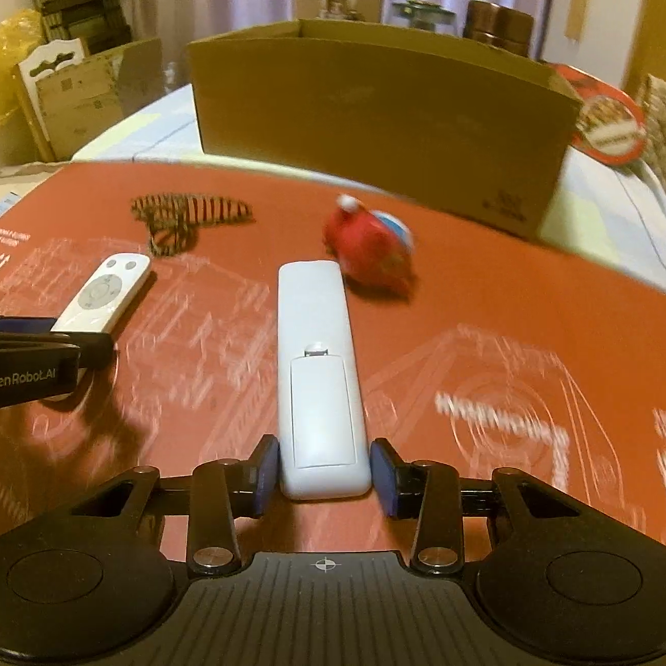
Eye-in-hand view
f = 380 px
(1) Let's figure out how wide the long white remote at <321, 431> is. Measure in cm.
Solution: 3.4 cm
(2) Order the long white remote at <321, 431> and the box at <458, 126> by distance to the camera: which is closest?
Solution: the long white remote
